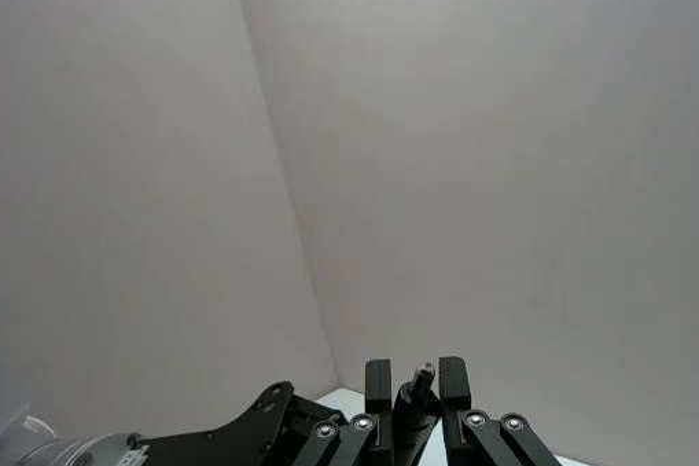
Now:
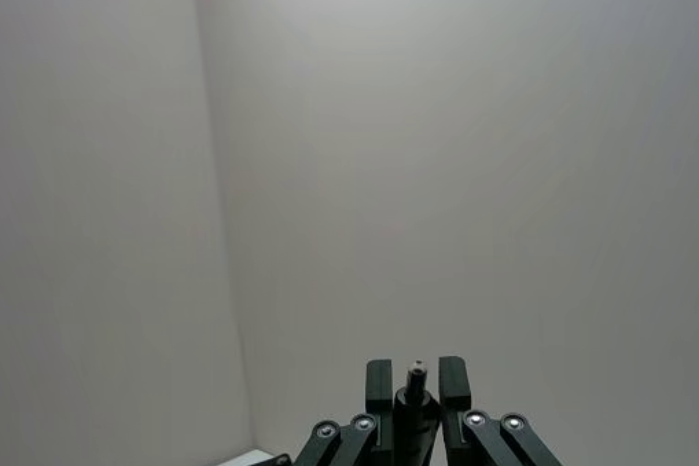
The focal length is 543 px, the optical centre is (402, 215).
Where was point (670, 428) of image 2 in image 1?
out of view
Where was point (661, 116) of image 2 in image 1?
out of view
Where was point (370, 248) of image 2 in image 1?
[431, 172]
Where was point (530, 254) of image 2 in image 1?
[604, 153]
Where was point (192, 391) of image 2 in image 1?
[274, 335]
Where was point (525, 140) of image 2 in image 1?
[588, 28]
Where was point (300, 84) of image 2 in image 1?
[339, 12]
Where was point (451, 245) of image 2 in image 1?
[516, 156]
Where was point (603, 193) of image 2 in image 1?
[683, 71]
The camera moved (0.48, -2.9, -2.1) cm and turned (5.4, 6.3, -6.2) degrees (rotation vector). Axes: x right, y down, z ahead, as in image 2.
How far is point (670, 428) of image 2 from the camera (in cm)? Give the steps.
In image 1: out of view, so can't triangulate
Estimated depth ≈ 43.4 cm
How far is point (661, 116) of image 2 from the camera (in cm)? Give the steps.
In image 1: out of view, so can't triangulate
Estimated depth ≈ 41.2 cm
